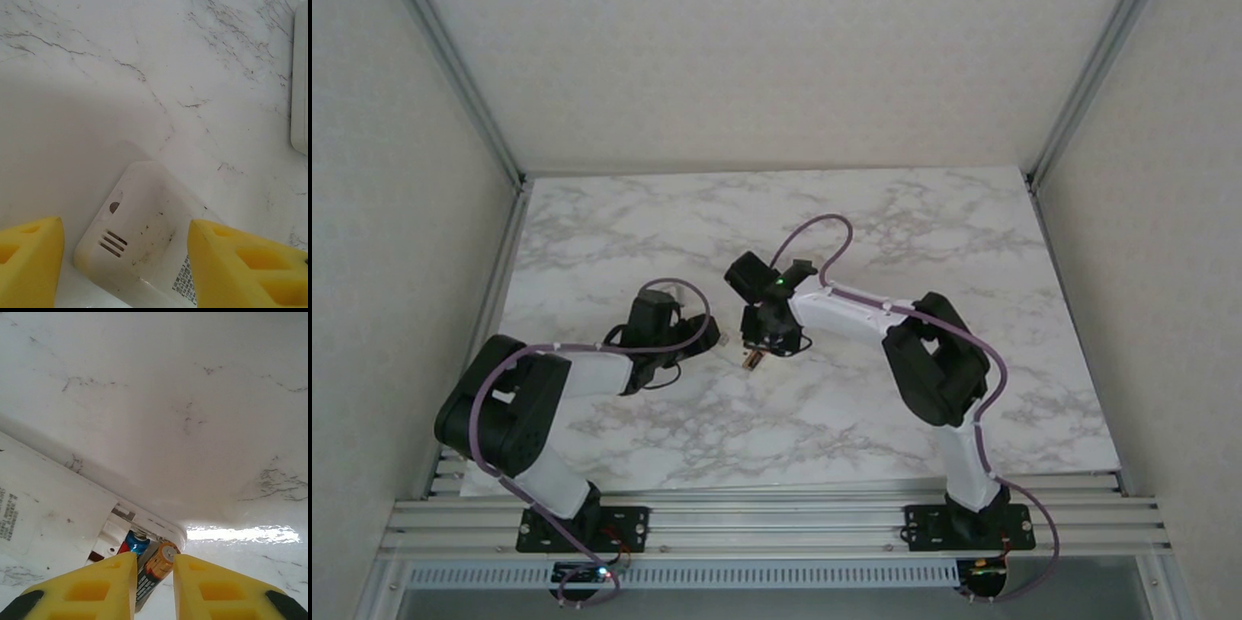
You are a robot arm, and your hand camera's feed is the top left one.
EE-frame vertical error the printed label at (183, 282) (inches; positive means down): 0.9
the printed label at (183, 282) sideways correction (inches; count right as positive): 0.9
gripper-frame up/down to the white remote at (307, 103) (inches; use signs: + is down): -0.6
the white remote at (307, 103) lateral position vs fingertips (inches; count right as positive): 5.2
